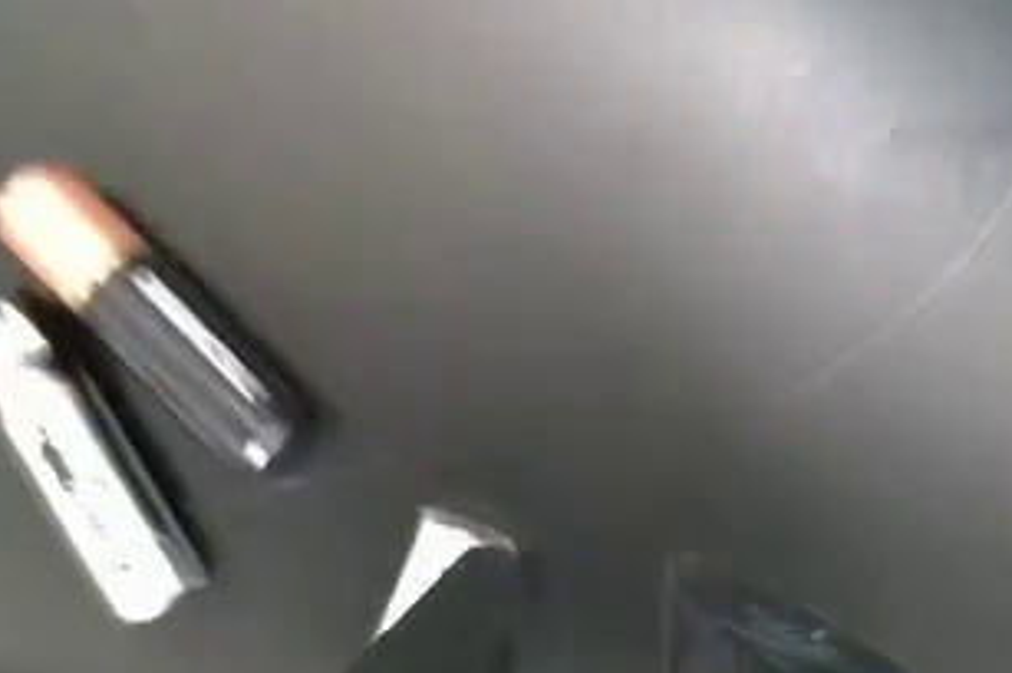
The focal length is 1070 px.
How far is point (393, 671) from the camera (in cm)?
7.6
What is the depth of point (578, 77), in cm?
15.0
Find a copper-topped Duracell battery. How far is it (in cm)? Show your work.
Location: (84, 252)
Opposite edges: (9, 178), (281, 451)
Span in pixels = √((281 - 9)² + (451 - 178)²) = 385 px
True span ≈ 5.5 cm
Distance = focal length · true span / span in pixels = 1070 · 5.5 / 385 = 15.3 cm
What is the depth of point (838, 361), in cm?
14.7
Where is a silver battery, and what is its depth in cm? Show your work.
Location: (60, 427)
Opposite edges: (30, 477), (120, 422)
Span in pixels = √((120 - 30)² + (477 - 422)²) = 105 px
True span ≈ 1.5 cm
Distance = focal length · true span / span in pixels = 1070 · 1.5 / 105 = 15.3 cm
